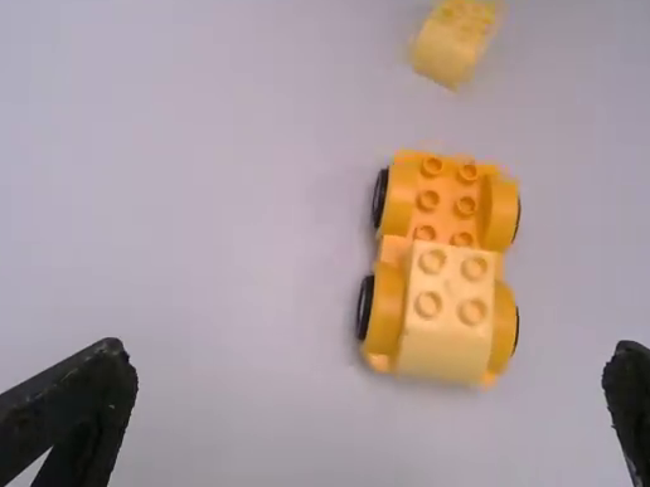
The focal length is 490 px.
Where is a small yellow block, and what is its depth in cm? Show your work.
Position in the image: (456, 34)
Opposite edges: (427, 19), (484, 50)
Size in pixels = √((484 - 427)² + (50 - 19)²) = 65 px
Actual size ≈ 3.4 cm
Distance = focal length · actual size / size in pixels = 490 · 3.4 / 65 = 25.6 cm
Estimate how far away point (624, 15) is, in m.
0.295
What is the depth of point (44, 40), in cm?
24.4
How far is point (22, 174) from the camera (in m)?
0.217
